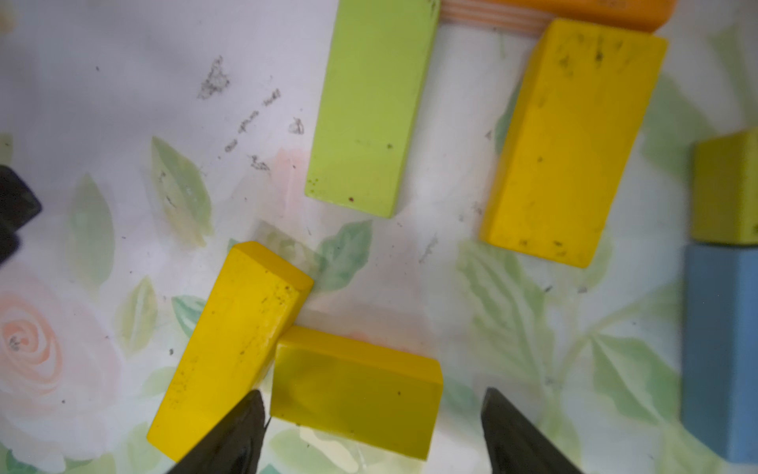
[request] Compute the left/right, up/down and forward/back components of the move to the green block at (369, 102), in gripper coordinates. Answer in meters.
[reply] 0.002 meters left; 0.088 meters up; 0.027 meters forward
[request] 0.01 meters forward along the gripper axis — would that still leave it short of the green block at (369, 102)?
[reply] yep
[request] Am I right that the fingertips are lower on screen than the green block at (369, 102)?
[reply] yep
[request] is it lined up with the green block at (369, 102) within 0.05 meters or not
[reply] nope
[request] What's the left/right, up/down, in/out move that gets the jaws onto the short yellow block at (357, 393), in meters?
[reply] 0.006 meters left; 0.001 meters up; 0.001 meters forward
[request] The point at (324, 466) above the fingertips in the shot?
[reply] nope
